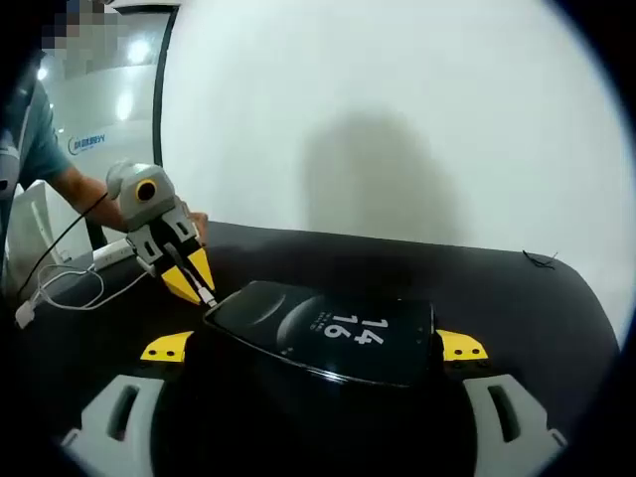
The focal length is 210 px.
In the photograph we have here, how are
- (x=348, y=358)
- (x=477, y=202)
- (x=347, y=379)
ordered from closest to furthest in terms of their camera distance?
(x=347, y=379) → (x=348, y=358) → (x=477, y=202)

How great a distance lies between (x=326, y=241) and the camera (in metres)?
0.308

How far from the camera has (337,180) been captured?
1.026 ft

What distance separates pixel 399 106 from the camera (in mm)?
218

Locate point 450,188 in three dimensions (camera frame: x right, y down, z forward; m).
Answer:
(0.166, -0.062, 0.217)

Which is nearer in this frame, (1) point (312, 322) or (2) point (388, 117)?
(1) point (312, 322)

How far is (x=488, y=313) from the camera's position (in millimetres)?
104

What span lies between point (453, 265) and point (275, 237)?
0.928 ft

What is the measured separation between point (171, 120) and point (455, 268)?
3.558 ft

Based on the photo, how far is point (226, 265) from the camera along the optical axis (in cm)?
25.9

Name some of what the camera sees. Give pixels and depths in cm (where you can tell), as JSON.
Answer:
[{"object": "white wall", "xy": [397, 119], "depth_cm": 22.7}, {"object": "phone", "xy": [338, 333], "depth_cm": 11.0}, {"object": "white power strip", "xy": [111, 253]}]

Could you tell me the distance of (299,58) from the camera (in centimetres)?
26.6

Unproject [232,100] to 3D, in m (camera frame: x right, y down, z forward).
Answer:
(-0.203, -0.330, 0.396)

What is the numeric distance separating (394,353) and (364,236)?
250 mm

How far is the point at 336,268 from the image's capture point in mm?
221

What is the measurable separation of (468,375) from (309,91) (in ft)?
1.239

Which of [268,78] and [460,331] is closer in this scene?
[460,331]

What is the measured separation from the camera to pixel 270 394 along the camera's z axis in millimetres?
71
